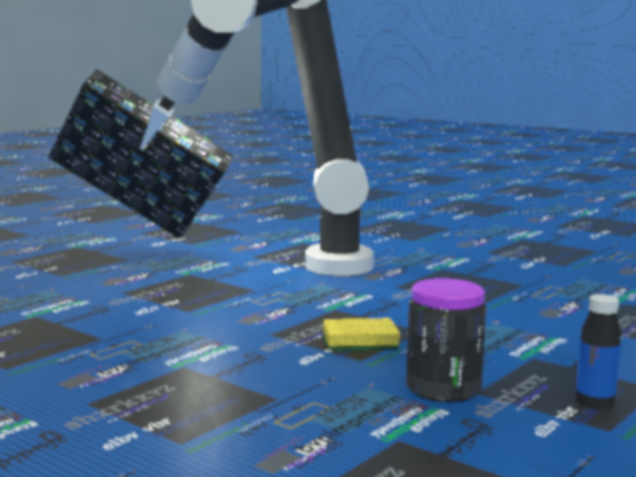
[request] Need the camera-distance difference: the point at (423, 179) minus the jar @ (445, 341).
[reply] 1.64 metres
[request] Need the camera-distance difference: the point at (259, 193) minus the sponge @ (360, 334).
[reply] 1.19 metres
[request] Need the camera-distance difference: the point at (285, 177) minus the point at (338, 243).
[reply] 1.09 metres
